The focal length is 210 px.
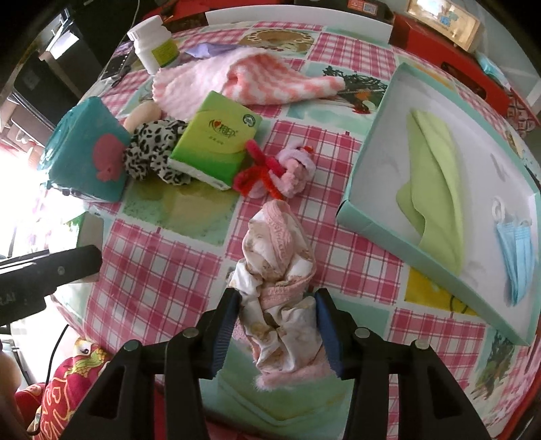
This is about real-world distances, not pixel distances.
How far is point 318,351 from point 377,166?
137 millimetres

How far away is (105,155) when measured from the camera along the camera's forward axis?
0.122 m

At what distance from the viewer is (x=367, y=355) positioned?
0.062 m

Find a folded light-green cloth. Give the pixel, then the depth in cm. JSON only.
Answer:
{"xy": [436, 176], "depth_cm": 13.1}

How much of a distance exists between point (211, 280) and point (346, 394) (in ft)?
0.401

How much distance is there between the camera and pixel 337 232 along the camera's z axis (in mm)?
135

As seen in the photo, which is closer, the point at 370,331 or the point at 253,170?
the point at 370,331

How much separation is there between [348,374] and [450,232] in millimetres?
133

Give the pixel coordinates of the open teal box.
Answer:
(358, 203)

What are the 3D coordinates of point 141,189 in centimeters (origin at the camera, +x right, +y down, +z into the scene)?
(-12.0, -4.5, 15.8)

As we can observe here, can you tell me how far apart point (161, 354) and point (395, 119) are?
0.794 feet

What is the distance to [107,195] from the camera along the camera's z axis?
0.141 metres

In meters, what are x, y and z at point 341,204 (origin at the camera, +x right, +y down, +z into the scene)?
(0.038, -0.019, 0.112)

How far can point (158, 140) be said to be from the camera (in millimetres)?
126

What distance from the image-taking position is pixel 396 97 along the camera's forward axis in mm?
157

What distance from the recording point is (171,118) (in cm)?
17.0

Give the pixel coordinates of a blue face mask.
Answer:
[517, 250]

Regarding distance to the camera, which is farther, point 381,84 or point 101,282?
point 381,84

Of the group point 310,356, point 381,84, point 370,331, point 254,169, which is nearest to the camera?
point 370,331

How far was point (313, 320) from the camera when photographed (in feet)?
0.352
